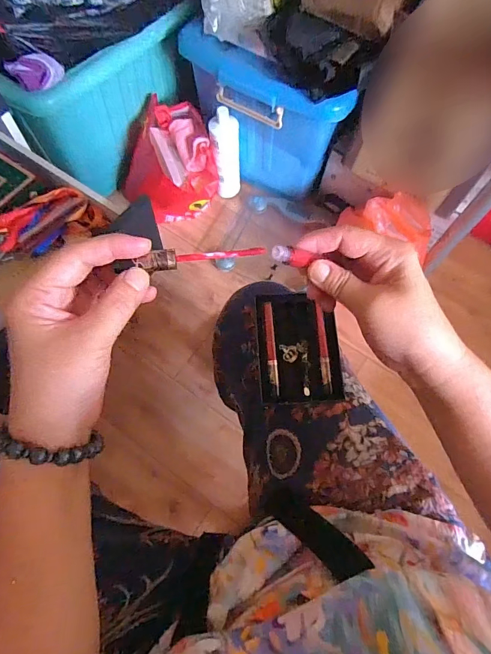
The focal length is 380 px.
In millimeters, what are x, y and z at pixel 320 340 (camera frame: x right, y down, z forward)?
(81, 15, 410)

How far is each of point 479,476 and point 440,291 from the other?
86.5 cm

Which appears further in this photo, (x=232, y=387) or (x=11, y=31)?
(x=11, y=31)

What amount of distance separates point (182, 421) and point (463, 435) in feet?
2.28

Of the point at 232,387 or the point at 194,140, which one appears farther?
the point at 194,140

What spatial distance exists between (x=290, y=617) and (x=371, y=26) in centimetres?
88.2

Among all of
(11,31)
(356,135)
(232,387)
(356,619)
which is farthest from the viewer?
(356,135)

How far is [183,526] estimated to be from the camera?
78.5cm

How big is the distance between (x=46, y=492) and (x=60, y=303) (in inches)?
4.50

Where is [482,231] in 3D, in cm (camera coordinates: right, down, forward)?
(67.1, -27.1, 108.2)

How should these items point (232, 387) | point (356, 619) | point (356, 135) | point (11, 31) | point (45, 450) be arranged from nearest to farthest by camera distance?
1. point (45, 450)
2. point (356, 619)
3. point (232, 387)
4. point (11, 31)
5. point (356, 135)

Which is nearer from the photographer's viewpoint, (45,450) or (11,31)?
(45,450)

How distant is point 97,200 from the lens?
64.0 centimetres

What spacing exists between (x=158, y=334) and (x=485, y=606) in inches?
32.31

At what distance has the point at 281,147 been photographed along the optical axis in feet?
3.07

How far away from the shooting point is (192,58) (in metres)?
0.85

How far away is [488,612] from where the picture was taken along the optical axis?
0.23m

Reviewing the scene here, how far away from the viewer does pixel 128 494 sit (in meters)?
0.80

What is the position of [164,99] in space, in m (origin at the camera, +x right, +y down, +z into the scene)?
(-0.213, -0.599, 1.007)

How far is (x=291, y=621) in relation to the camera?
26.9 cm

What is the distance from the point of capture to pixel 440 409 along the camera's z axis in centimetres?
28.7

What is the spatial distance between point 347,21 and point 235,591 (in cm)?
90.2

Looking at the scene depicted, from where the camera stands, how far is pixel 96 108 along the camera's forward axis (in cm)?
86.7
